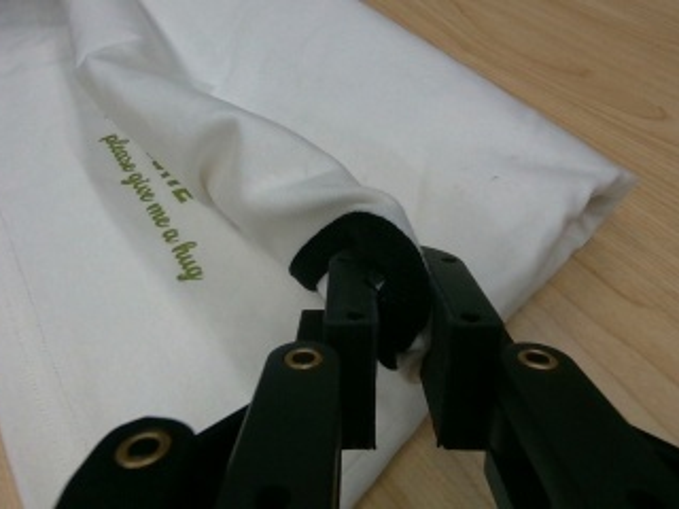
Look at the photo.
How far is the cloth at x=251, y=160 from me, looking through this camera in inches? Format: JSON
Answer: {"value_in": 6.1}
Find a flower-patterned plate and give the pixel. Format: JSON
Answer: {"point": null}
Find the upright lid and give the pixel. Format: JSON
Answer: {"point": null}
